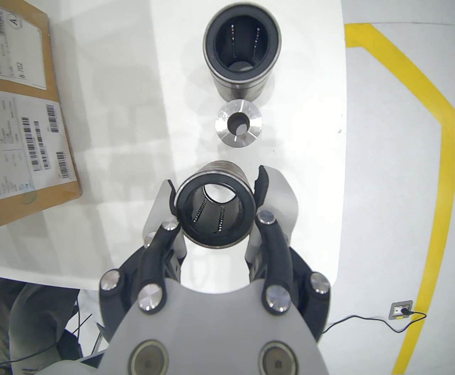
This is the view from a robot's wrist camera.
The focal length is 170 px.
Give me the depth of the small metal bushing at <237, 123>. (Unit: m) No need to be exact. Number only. 0.14
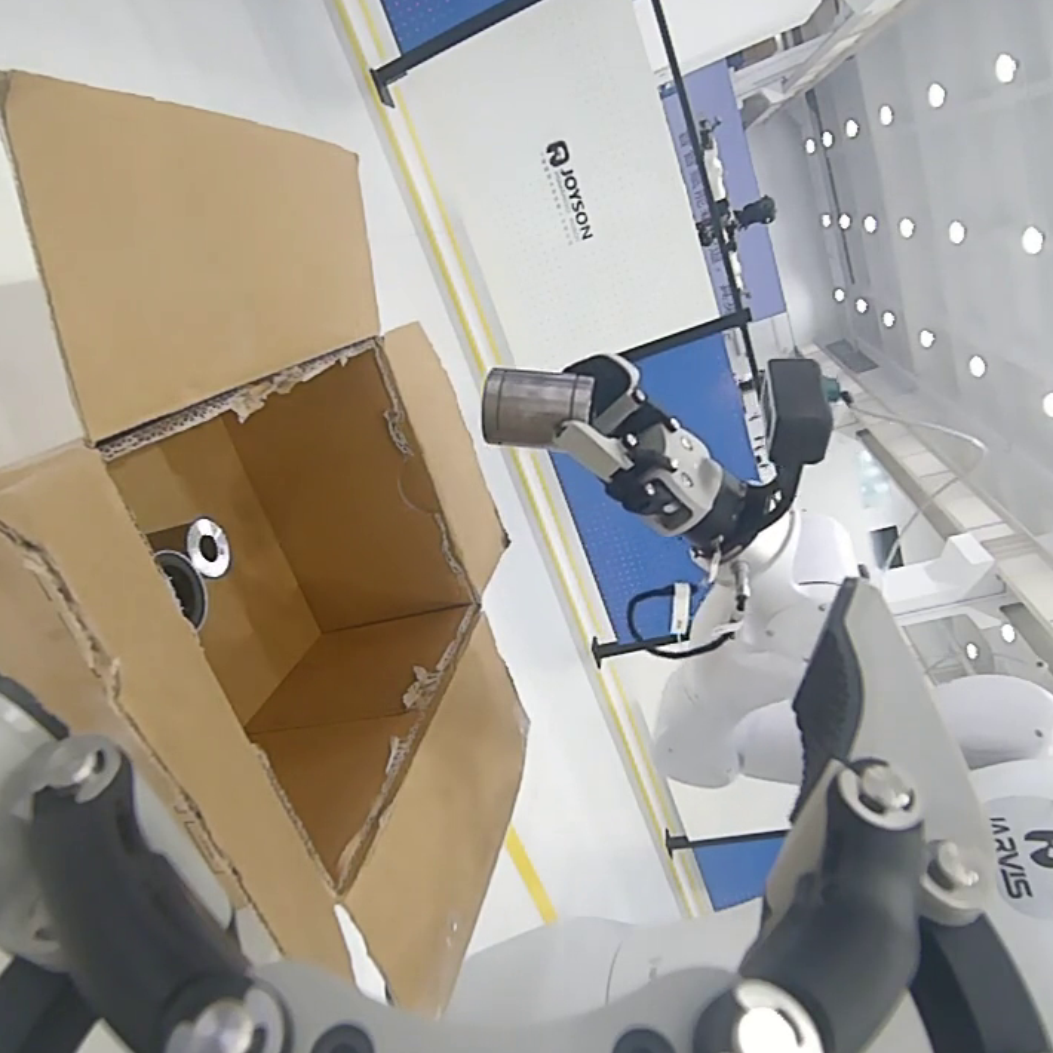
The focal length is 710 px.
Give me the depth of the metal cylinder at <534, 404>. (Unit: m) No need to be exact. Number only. 0.46
